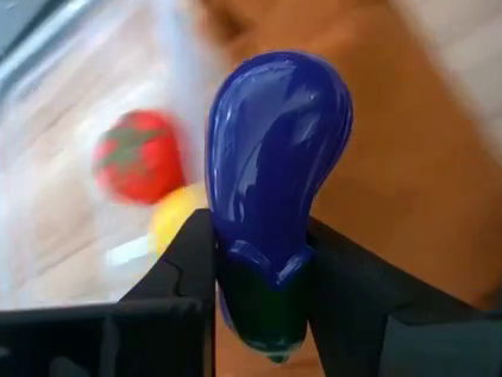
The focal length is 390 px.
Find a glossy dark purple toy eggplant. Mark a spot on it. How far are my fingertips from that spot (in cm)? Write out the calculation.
Where the fingertips would meet: at (258, 232), depth ≈ 10.9 cm
Glossy dark purple toy eggplant: at (280, 121), depth ≈ 9.1 cm
Ahead = object depth - fingertip depth = 9.1 - 10.9 = -1.8 cm
Right of the fingertips ≈ 0.3 cm
Down from the fingertips ≈ -2.9 cm
Total distance = sqrt(ahead^2 + right^2 + down^2) = sqrt((-1.8)^2 + 0.3^2 + (-2.9)^2) = 3.4 cm
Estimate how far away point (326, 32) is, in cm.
15.5
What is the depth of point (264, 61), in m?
0.094
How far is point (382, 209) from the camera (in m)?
0.140
